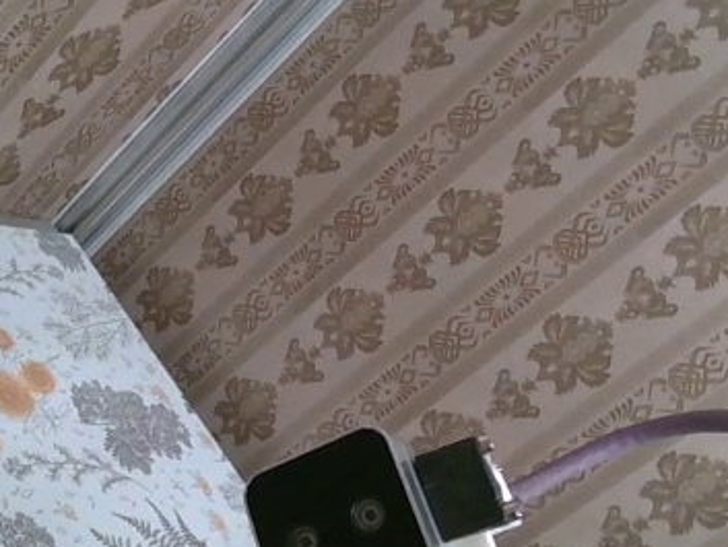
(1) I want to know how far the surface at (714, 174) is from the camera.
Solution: About 65.9 centimeters
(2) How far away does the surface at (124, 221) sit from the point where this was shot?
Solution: About 81.4 centimeters
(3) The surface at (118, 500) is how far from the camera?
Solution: About 54.6 centimeters
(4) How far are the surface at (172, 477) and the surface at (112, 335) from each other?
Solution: About 15.2 centimeters
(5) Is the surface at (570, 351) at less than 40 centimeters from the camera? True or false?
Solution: False
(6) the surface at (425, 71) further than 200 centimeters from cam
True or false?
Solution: False
